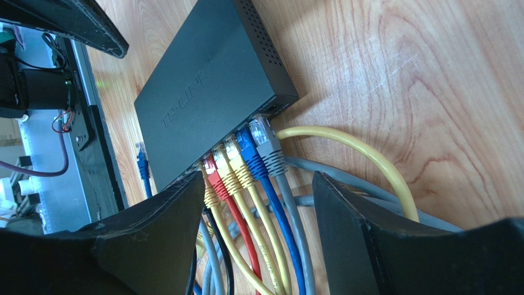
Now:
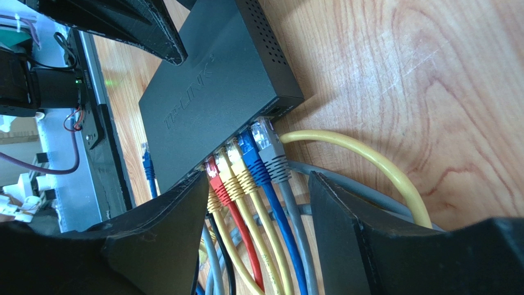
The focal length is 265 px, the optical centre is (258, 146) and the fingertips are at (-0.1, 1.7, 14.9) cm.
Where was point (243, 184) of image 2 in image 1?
[241, 179]
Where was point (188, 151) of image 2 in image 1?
[186, 148]
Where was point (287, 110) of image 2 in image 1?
[283, 108]
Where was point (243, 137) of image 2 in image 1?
[241, 134]
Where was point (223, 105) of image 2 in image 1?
[222, 104]
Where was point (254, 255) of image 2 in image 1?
[252, 247]
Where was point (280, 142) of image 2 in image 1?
[276, 138]
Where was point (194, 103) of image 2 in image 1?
[192, 102]
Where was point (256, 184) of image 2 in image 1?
[254, 178]
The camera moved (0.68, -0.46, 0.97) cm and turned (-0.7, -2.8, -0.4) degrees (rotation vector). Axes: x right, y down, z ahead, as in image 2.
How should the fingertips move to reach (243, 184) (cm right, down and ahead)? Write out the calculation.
Match in image 1: (241, 179)
Lens distortion: small
Without the rotation = (241, 179) rotated by (0.7, 2.8, 0.4) degrees = (254, 176)
Parallax in x = 254 - 243 = 11 px
Pixels from centre = 254 - 258 = -4 px
Depth = (focal length * move right - pixels from centre * move ahead) / parallax = (265 * 0.68 - (-4) * 0.97) / 11 = (180.2 - (-3.88)) / 11 = 184.08 / 11 = 16.7 cm
Right of the camera = (x - centre x) * depth / focal length = (243 - 258) * 16.7 / 265 = -0.9 cm
Down from the camera = (y - centre y) * depth / focal length = (184 - 146) * 16.7 / 265 = 2.4 cm
Offset = (right, down, depth) - fingertips = (-0.9, 2.4, 16.7) - (-0.1, 1.7, 14.9) = (-0.8, 0.7, 1.8) cm
Between the fingers? maybe
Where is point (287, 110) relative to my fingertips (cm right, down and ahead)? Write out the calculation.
Match in image 1: (283, 108)
Lens distortion: small
Without the rotation = (283, 108) rotated by (0.7, 2.8, 0.4) degrees = (296, 105)
Parallax in x = 296 - 287 = 9 px, too small to triangulate
Estimated depth ≈ 16.3 cm
Right of the camera = (x - centre x) * depth / focal length = (287 - 258) * 16.3 / 265 = 1.8 cm
Down from the camera = (y - centre y) * depth / focal length = (110 - 146) * 16.3 / 265 = -2.2 cm
Offset = (right, down, depth) - fingertips = (1.8, -2.2, 16.3) - (-0.1, 1.7, 14.9) = (1.9, -3.9, 1.4) cm
Between the fingers? no
